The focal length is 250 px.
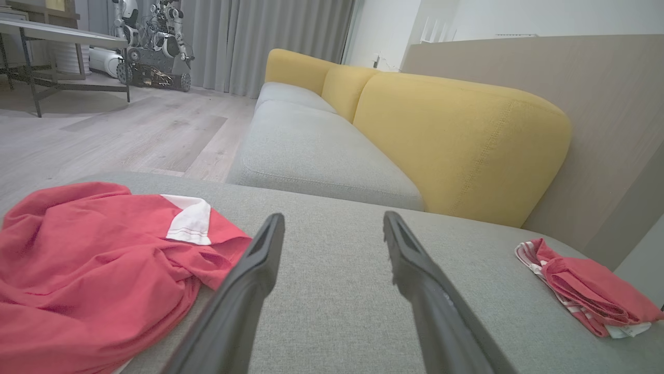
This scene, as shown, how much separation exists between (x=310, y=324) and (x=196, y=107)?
2610mm

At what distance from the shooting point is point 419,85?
1005 mm

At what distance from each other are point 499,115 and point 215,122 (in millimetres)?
2018

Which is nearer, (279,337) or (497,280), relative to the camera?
(279,337)

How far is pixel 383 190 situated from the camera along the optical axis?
27.95 inches

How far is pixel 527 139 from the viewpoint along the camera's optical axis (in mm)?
643

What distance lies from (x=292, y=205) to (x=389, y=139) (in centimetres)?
81.4

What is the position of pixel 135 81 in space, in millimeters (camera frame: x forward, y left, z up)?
(2503, 2018, 1191)

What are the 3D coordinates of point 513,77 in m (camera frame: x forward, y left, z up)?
(0.940, -0.687, 0.462)

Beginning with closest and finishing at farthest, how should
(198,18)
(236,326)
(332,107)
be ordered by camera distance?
(236,326)
(332,107)
(198,18)

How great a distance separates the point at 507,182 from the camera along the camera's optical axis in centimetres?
69.2

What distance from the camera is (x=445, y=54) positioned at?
1346 millimetres

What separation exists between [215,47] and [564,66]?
353.8cm

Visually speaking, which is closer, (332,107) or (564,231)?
(564,231)

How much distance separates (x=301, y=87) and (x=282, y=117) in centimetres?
184.9

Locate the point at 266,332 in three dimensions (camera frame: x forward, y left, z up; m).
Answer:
(0.220, 0.058, -0.117)

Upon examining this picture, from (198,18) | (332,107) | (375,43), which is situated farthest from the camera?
(198,18)

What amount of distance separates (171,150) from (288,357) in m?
1.485

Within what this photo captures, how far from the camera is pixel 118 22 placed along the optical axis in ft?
8.255

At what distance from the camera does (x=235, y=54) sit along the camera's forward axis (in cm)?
319.3

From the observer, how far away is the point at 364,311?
0.857 ft

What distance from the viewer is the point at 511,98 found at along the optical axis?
2.100ft

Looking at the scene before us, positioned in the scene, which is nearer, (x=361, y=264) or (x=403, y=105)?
(x=361, y=264)
